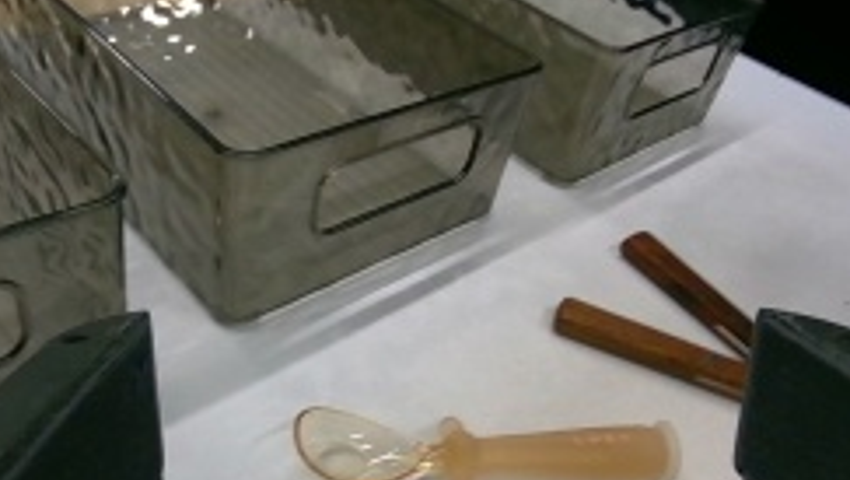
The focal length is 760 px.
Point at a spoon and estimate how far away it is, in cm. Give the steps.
Pixel: (358, 450)
Edges: (298, 446), (675, 462)
Span in the image = √((675 - 298)² + (462 - 446)²) = 377 px
Physical span ≈ 12.9 cm
Distance from the camera = focal length × physical span / span in the image = 760 × 12.9 / 377 = 26.0 cm
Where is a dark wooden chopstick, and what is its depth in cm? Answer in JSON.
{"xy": [652, 257], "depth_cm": 34.2}
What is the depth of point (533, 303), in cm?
32.1
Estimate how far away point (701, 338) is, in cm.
32.3
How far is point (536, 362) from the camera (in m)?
0.296
